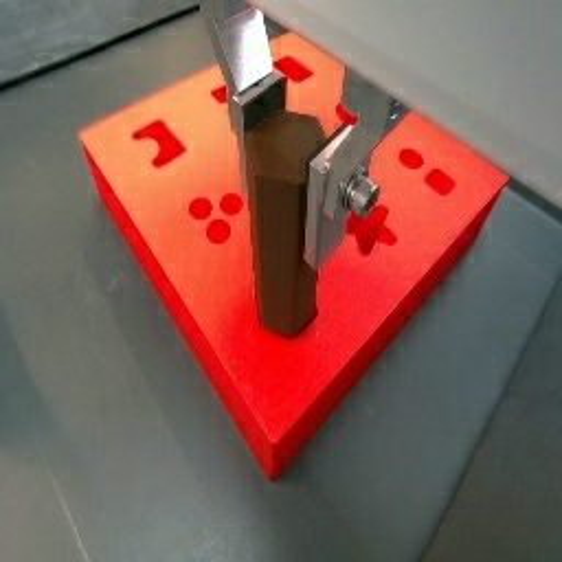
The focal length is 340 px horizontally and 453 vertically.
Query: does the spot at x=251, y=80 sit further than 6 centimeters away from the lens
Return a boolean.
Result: True
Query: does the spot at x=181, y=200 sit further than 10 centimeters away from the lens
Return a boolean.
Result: True
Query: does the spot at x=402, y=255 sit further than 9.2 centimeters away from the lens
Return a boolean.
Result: True
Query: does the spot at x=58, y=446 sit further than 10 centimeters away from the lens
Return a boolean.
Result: True
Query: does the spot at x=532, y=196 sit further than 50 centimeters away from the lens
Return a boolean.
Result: False
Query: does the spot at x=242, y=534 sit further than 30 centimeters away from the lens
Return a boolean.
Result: False
